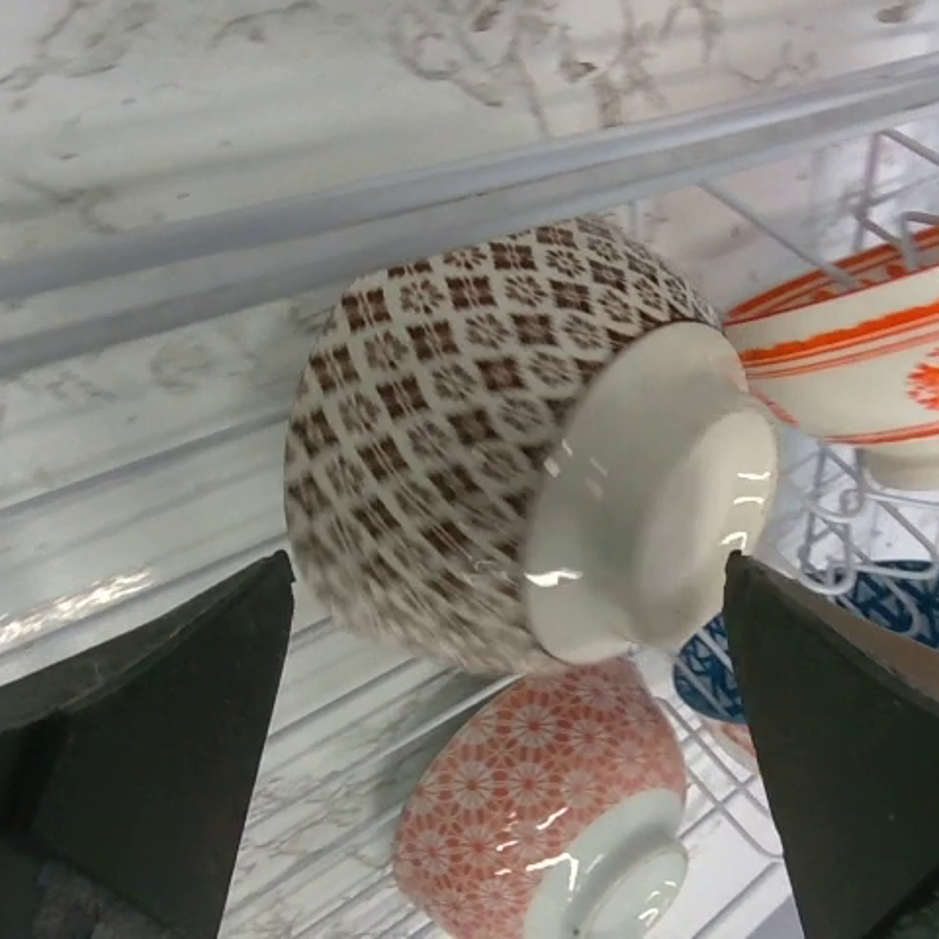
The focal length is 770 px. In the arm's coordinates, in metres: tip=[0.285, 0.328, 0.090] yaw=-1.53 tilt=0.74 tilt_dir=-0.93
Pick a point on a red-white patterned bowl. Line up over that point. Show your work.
Red-white patterned bowl: at (538, 832)
Where the gripper would land: (505, 577)
Error right in the image ≈ 0.027 m
Error up in the image ≈ -0.116 m
Image right, in the arm's axes = (cos(yaw), sin(yaw)) = (cos(-1.53), sin(-1.53)) = (0.041, -0.999)
Image up, in the arm's axes = (-sin(yaw), cos(yaw)) = (0.999, 0.041)
Move = error right × image right + error up × image up = 0.027 × (0.041, -0.999) + (-0.116) × (0.999, 0.041) = (-0.115, -0.032) m
Goal = tip + move = (0.285, 0.328) + (-0.115, -0.032) = (0.170, 0.296) m
Distance to move = √((-0.115)² + (-0.032)²) = 0.119 m
Lined up before moving (within 0.02 m)? 0.119 ≥ 0.02, so no
